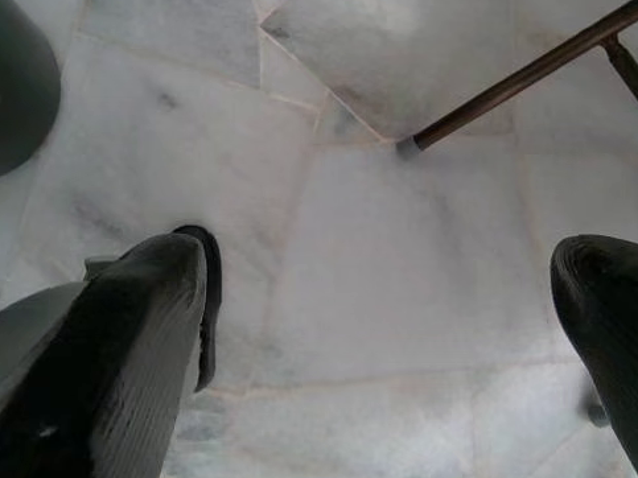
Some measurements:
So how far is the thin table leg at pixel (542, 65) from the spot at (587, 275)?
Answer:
It's about 57.4 cm.
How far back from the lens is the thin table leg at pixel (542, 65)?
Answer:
That's 58.7 cm.
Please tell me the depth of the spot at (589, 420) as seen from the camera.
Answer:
76.0 cm, roughly.
